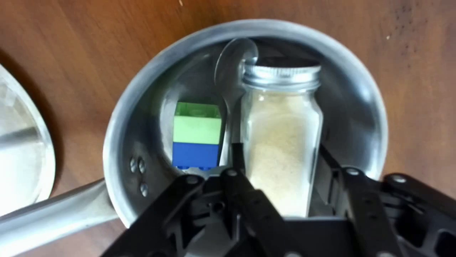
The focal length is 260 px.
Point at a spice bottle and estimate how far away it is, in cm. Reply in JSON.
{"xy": [283, 117], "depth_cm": 14.1}
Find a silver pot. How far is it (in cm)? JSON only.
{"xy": [381, 121], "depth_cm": 15.5}
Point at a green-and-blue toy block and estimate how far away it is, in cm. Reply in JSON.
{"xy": [196, 137], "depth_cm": 17.5}
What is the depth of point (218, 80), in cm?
19.1
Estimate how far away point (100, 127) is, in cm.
20.6
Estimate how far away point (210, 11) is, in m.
0.184
